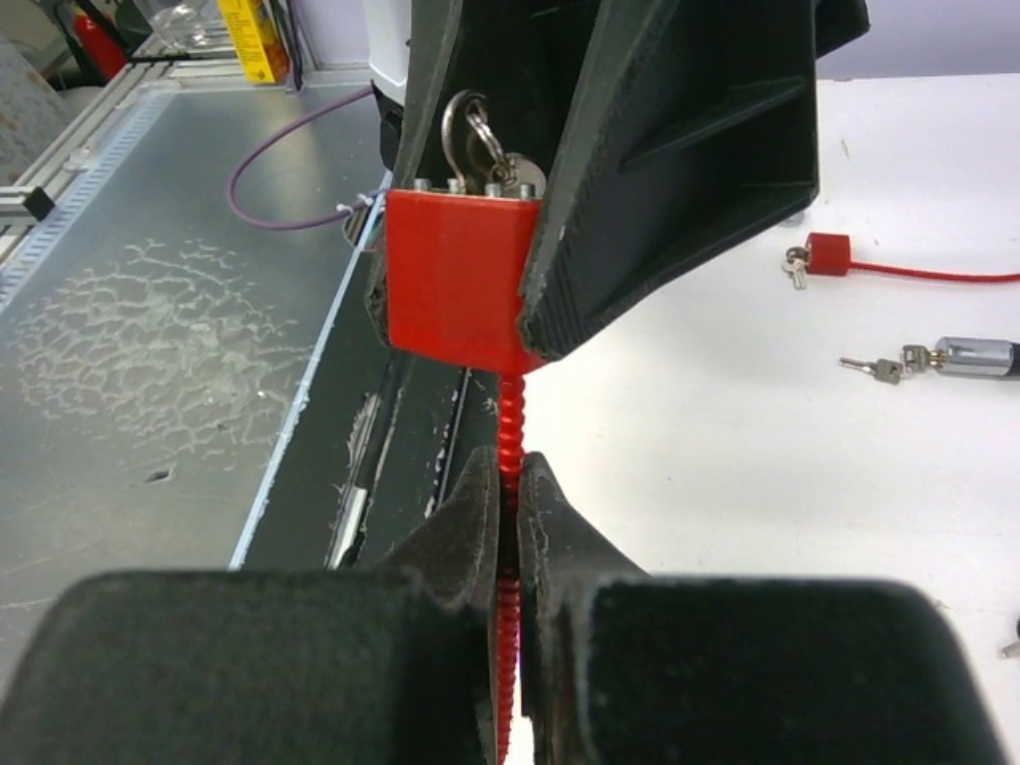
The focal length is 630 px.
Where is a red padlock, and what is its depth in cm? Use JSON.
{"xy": [455, 246], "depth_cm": 10.7}
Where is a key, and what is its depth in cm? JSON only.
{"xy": [886, 370], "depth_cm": 44.0}
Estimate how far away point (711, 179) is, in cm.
12.6
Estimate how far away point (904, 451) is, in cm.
40.8
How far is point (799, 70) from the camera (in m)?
0.117
